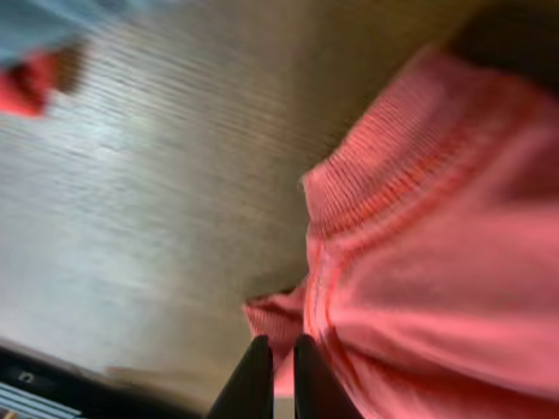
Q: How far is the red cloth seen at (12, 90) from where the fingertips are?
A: 0.103 m
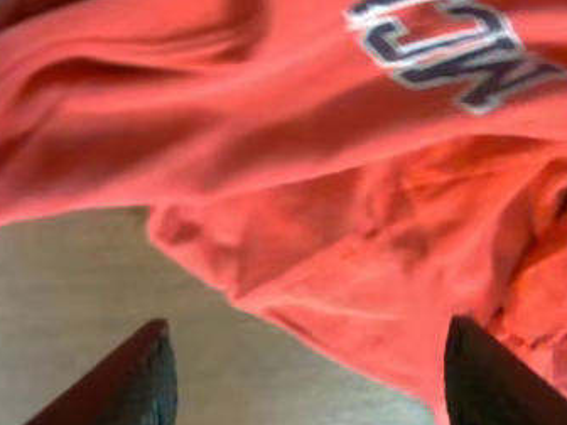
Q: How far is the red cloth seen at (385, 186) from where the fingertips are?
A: 0.119 m
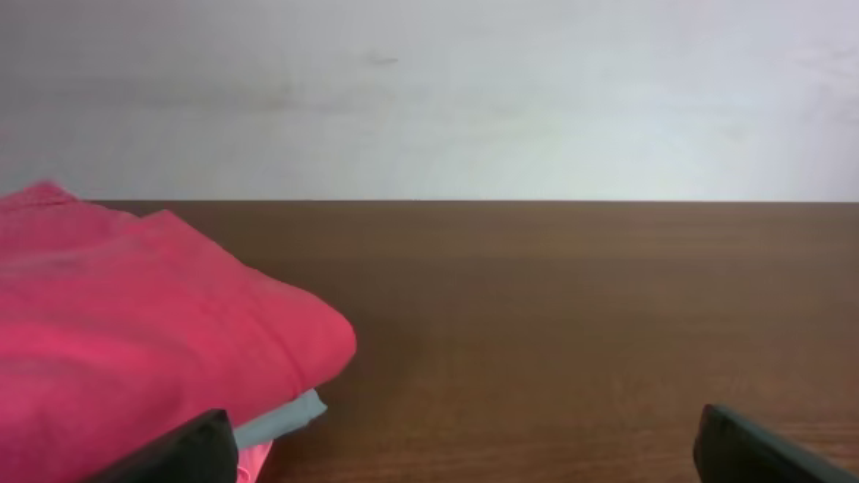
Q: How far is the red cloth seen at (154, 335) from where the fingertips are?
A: 0.175 m
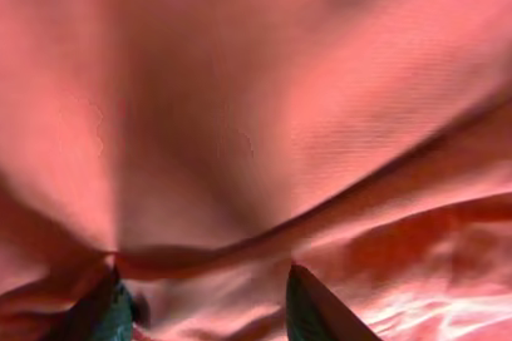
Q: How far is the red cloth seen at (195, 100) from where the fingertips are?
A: 0.044 m
